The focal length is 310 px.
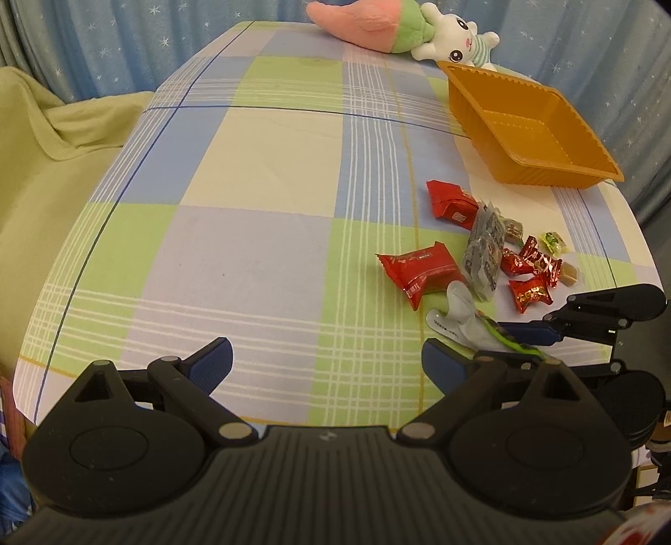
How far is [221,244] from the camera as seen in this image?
0.255 meters

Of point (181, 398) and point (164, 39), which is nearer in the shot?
point (181, 398)

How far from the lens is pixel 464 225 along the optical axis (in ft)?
0.940

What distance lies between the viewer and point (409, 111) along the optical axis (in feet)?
1.264

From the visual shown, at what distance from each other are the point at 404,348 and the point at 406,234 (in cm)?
10.5

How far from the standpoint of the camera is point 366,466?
0.050 metres

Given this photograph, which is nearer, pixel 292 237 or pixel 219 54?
pixel 292 237

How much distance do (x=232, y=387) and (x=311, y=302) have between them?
87 millimetres

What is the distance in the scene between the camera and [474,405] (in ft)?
0.221

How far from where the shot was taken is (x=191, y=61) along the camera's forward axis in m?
0.435

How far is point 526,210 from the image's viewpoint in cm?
31.4

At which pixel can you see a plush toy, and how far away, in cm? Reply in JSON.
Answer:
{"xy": [453, 40], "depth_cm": 43.5}

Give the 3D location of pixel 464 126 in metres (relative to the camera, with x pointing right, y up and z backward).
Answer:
(0.186, 0.190, -0.370)

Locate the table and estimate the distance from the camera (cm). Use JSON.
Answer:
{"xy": [260, 176], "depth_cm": 29.8}

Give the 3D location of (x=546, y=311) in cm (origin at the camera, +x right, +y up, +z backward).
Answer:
(21.2, -4.4, -24.8)

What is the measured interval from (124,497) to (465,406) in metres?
0.077

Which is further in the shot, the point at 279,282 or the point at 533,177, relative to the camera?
the point at 533,177

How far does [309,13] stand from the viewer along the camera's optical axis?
1.620 feet

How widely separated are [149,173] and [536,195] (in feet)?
1.519
